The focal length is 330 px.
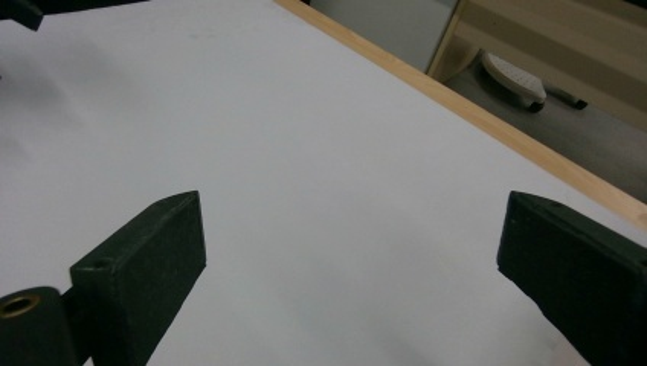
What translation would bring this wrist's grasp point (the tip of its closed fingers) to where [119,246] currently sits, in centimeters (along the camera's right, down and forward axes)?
(-4.9, 0.6, -4.7)

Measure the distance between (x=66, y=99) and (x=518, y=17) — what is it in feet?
4.587

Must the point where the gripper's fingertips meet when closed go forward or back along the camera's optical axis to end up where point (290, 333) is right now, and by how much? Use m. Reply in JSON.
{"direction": "forward", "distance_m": 0.107}

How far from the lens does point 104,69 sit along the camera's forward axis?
1.211 ft

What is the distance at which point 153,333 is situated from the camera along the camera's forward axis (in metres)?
0.069

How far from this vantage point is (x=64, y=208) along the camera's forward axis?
0.823 ft

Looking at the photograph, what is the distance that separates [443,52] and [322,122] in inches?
50.70

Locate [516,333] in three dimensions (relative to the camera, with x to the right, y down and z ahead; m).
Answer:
(0.147, 0.114, 0.249)

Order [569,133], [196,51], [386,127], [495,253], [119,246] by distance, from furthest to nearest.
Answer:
[569,133] → [196,51] → [386,127] → [495,253] → [119,246]

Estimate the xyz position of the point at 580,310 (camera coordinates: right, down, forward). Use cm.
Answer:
(5.5, 2.7, 7.0)

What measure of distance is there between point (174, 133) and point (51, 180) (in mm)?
105

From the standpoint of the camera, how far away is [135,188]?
27.4 cm

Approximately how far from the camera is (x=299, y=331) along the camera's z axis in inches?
8.69

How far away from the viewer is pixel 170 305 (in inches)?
2.99

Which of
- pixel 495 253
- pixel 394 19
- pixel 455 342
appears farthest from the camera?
pixel 394 19

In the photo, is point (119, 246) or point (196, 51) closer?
point (119, 246)

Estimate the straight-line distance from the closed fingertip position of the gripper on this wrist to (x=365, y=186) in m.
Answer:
0.211

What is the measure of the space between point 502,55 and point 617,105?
416mm

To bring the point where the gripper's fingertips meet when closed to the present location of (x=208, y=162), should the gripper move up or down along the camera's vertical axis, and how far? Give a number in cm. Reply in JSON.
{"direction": "up", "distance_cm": 2.5}

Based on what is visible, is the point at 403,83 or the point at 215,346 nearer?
the point at 215,346

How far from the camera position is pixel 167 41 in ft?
1.404

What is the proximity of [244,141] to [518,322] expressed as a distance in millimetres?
285

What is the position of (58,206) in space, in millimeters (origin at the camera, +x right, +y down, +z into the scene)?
(-202, 18, 251)

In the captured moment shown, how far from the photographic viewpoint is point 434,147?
14.95 inches

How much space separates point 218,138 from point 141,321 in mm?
282

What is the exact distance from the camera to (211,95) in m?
0.371

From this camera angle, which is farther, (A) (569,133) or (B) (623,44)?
(A) (569,133)
